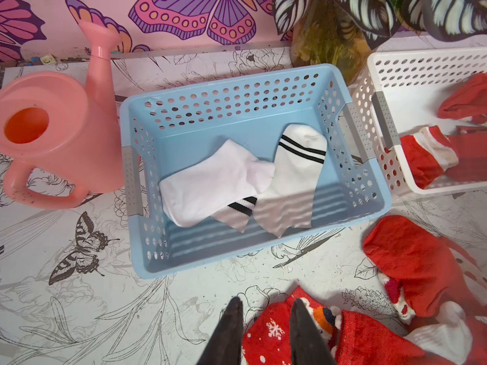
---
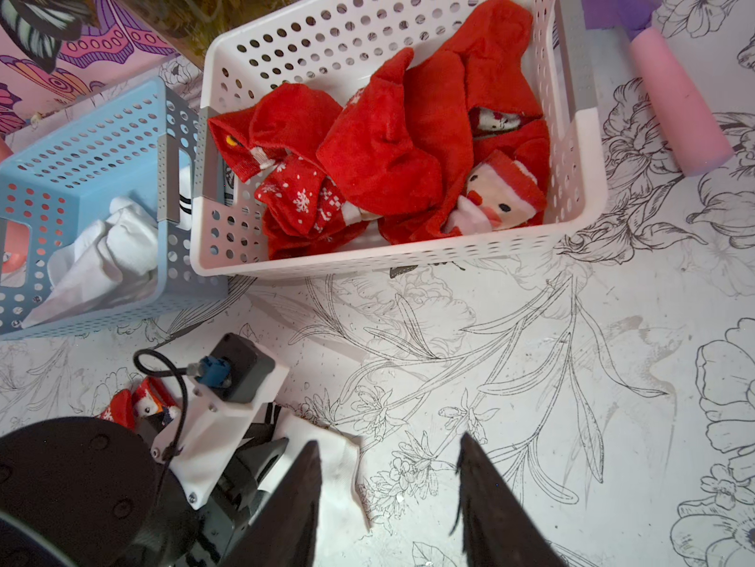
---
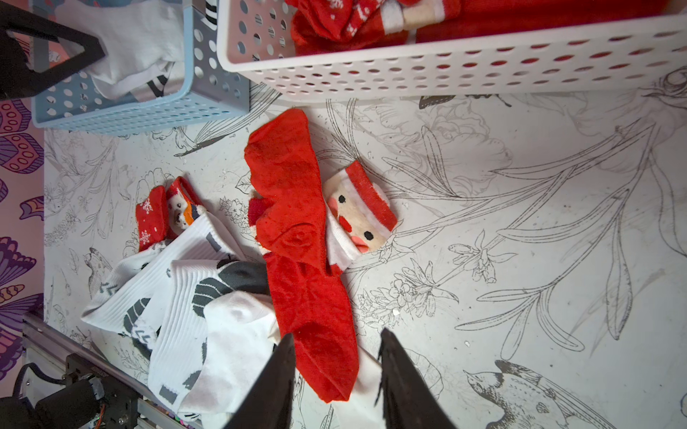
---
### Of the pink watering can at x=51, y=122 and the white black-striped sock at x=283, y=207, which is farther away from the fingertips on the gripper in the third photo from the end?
pink watering can

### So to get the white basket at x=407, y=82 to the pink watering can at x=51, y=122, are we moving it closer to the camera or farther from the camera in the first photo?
closer

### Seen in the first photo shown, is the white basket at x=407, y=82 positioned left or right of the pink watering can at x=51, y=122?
right

